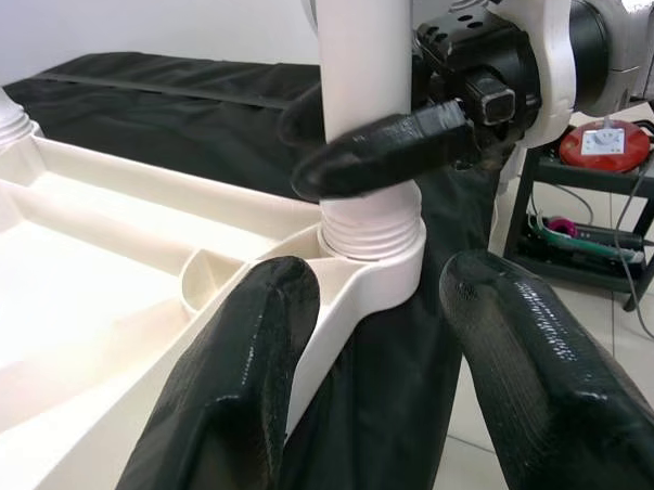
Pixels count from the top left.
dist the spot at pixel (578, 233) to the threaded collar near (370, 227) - 1.049 m
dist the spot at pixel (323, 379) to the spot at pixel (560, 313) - 0.163 m
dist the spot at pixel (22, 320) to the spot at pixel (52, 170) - 0.140 m
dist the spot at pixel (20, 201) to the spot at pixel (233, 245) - 0.168 m
